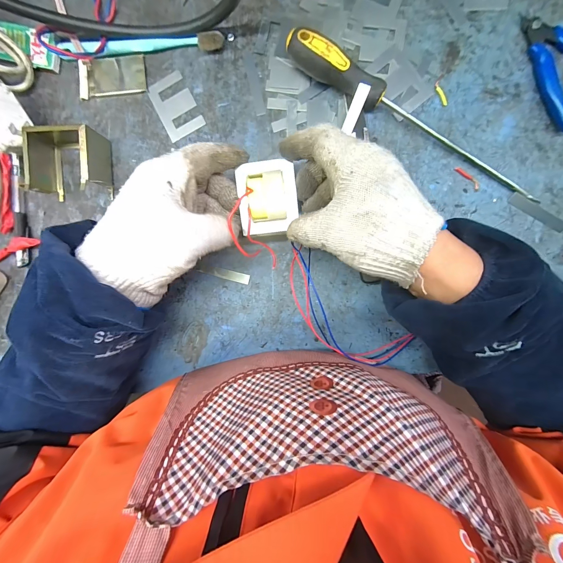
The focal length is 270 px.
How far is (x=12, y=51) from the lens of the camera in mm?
288

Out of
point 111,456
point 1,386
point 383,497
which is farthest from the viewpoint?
point 1,386

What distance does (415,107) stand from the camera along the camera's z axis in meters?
0.29

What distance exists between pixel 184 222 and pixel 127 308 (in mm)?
73

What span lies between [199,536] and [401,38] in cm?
44.4

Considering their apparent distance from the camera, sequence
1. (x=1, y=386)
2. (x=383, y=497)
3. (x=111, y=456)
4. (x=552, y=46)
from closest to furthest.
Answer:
(x=383, y=497), (x=111, y=456), (x=1, y=386), (x=552, y=46)

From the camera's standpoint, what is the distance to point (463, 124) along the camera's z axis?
0.932 ft

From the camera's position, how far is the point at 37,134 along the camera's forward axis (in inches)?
11.39

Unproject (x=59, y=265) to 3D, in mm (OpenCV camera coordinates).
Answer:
(-144, -10, 176)

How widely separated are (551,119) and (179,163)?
37.0 cm

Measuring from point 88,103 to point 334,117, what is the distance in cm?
28.0

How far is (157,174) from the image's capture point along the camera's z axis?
19.6cm

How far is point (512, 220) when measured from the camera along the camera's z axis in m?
0.29

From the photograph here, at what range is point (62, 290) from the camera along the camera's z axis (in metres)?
0.18

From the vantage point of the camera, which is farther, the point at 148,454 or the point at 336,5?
the point at 336,5

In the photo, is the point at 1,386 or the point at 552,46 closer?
the point at 1,386

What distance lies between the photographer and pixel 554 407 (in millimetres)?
213

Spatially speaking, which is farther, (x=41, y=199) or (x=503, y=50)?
(x=41, y=199)

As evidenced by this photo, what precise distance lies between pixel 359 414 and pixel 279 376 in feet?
0.23

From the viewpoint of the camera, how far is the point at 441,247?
0.624ft

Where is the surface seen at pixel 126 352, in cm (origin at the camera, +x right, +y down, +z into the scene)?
(-12.7, 5.8, 22.2)

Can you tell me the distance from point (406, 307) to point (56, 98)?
43.9cm

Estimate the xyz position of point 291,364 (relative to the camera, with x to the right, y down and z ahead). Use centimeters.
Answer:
(0.8, 7.2, 23.4)
